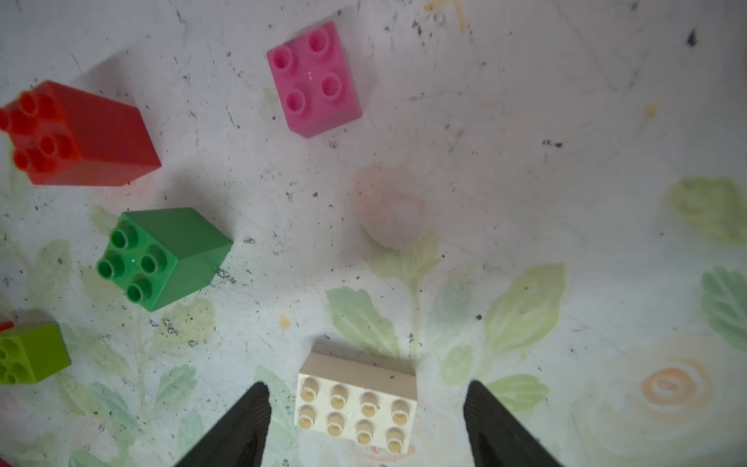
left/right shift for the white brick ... Left: 0.3 inches
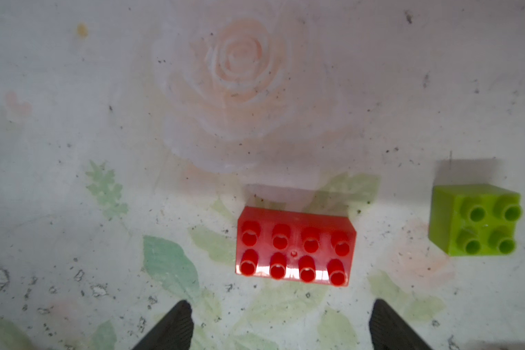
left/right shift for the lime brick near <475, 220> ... Right: 3.8 inches
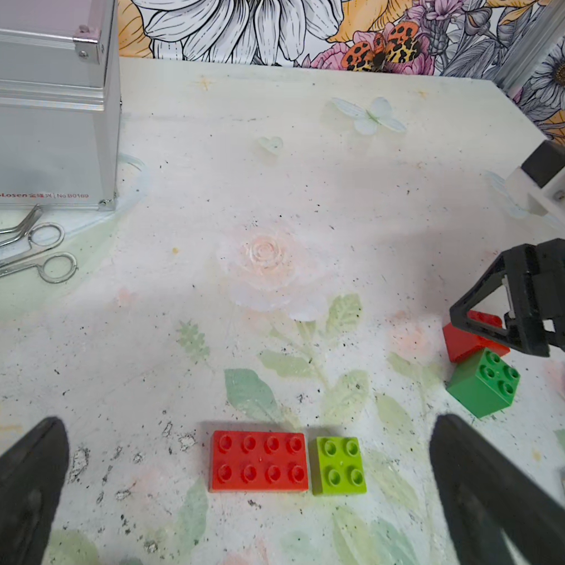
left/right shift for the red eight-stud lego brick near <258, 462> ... Right: 0.1 inches
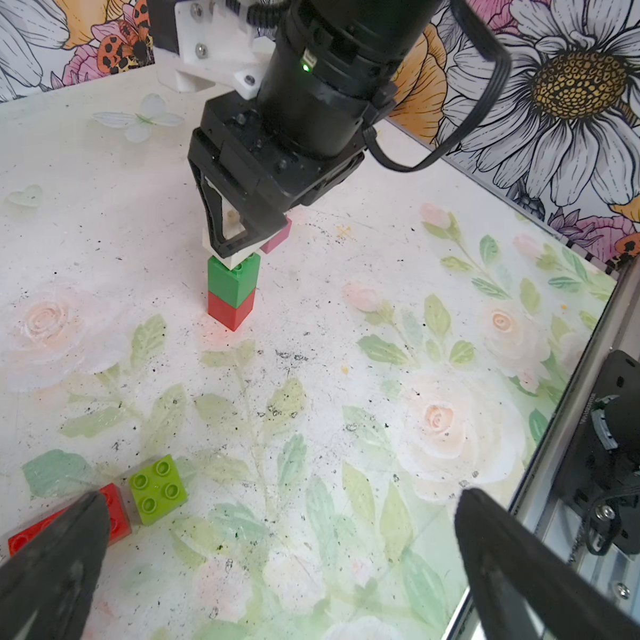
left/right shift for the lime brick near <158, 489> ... Left: 3.5 inches
